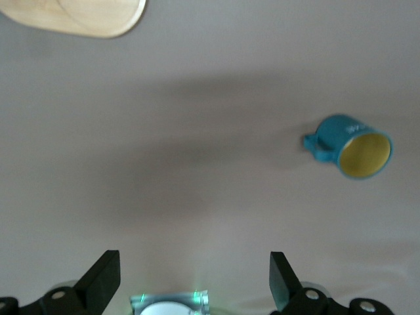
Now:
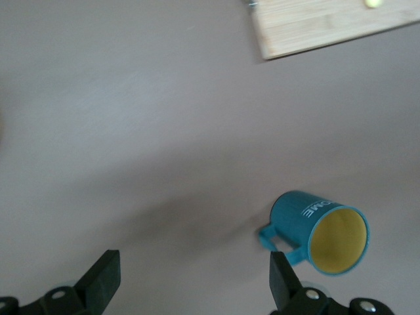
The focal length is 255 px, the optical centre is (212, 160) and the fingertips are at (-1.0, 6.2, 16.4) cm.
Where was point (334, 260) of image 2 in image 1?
[356, 167]
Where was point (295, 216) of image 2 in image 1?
[337, 131]
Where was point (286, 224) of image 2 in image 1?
[328, 135]
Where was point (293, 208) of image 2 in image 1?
[337, 125]
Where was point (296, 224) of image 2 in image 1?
[336, 136]
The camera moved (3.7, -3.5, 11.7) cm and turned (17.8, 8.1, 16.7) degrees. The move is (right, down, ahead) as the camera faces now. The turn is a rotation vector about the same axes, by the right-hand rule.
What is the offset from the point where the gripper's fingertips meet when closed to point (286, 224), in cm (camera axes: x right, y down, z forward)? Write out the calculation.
Same point in image 1: (328, 135)
Lens distortion: small
Corrected for the turn = (328, 135) rotated by (-17.8, -8.1, -16.7) degrees = (287, 187)
Shift in y = 187 − 224 = -37 px
Pixels from centre = 187 − 160 = 27 px
Depth = (focal length × move down − pixels from centre × move ahead) ÷ shift = (255 × (-3.5) − 27 × 11.7) ÷ (-37) = (-892.5 − 315.9) ÷ (-37) = -1208.4 ÷ (-37) = 32.7 cm
Right of the camera = (x − centre x) × depth ÷ focal length = (286 − 212) × 32.7 ÷ 255 = 9.5 cm
Down from the camera = (y − centre y) × depth ÷ focal length = (224 − 160) × 32.7 ÷ 255 = 8.2 cm
Offset = (right, down, depth) − fingertips = (9.5, 8.2, 32.7) − (-1.0, 6.2, 16.4) = (10.5, 2.0, 16.3) cm
Between the fingers? no
